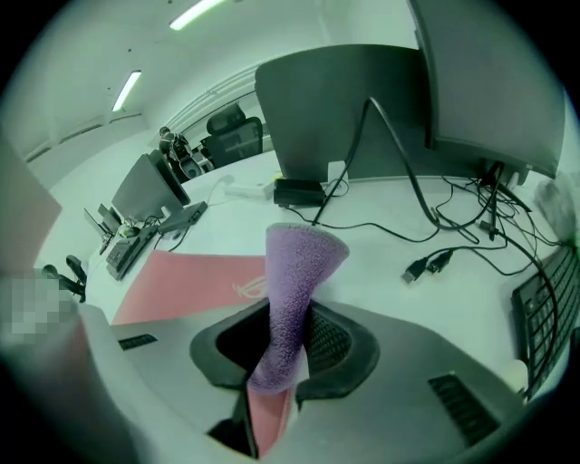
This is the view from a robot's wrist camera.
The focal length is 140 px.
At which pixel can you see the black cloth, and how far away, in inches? There isn't a black cloth in this view.
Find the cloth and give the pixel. column 297, row 282
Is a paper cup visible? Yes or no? no
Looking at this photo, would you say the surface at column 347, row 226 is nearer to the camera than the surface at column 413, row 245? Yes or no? no
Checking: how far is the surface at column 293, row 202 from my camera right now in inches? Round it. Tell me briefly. Roughly 10 inches.
